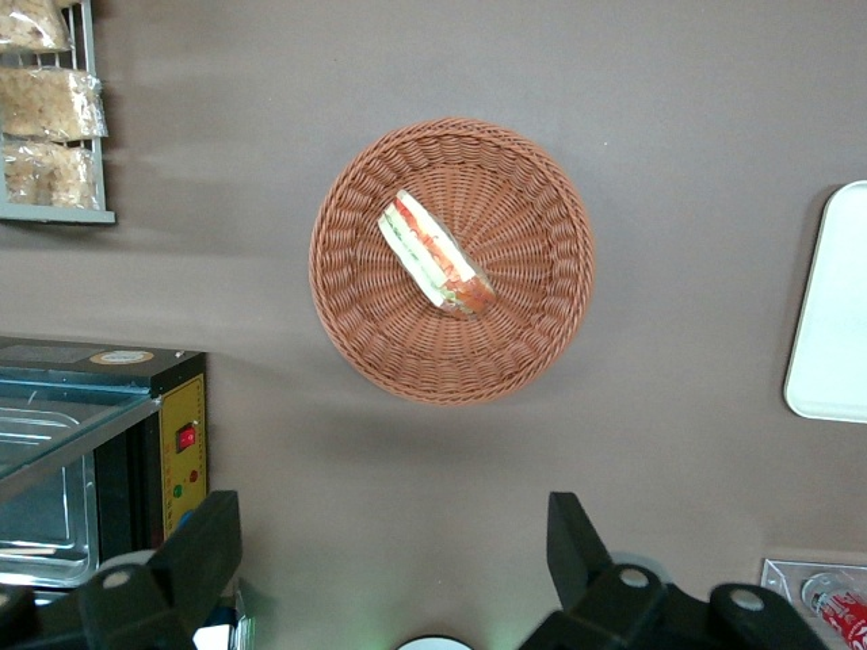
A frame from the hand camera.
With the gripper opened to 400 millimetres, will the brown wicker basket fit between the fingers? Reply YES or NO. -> YES
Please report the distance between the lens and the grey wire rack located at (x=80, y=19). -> 558 millimetres
